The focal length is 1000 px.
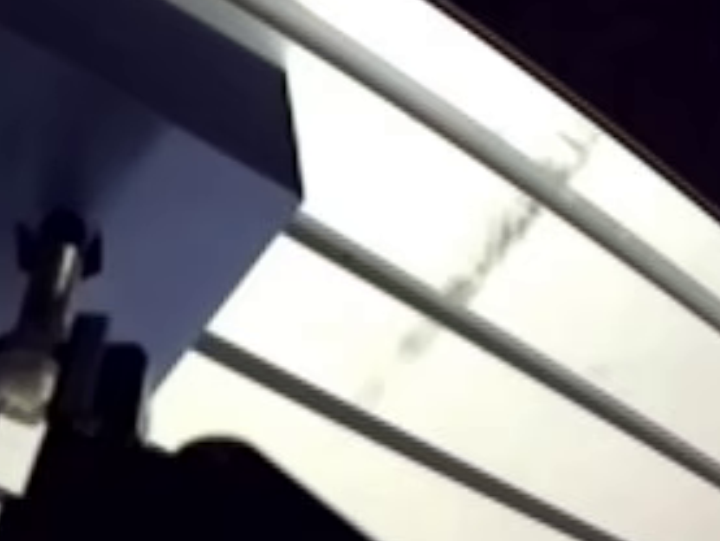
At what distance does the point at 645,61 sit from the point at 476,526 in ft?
0.591

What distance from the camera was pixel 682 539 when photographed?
0.385 meters

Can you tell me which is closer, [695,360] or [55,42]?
[55,42]

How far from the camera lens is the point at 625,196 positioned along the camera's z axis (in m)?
0.292

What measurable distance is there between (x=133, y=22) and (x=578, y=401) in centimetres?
20.2

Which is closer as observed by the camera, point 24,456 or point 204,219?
point 204,219

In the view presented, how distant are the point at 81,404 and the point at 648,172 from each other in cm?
20.1

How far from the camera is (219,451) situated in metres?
0.129

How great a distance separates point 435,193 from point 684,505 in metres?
0.180

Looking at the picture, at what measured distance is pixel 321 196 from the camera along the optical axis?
281 mm

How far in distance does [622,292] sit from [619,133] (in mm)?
53

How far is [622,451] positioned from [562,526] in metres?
0.044

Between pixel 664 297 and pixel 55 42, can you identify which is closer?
pixel 55 42

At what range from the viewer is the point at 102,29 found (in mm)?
203

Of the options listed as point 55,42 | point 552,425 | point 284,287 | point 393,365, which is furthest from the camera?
point 552,425

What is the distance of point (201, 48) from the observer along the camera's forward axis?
23.2 cm

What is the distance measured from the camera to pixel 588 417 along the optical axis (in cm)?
34.0

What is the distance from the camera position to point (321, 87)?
26.3cm

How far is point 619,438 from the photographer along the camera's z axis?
34.8 centimetres

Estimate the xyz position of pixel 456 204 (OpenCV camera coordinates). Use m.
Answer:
(0.028, -0.019, 0.287)

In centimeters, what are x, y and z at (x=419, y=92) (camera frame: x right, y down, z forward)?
(1.7, -4.9, 27.3)

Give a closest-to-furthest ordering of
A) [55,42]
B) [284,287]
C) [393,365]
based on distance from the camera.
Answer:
[55,42], [284,287], [393,365]

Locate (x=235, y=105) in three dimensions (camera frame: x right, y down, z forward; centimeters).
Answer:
(-2.7, -3.6, 21.7)
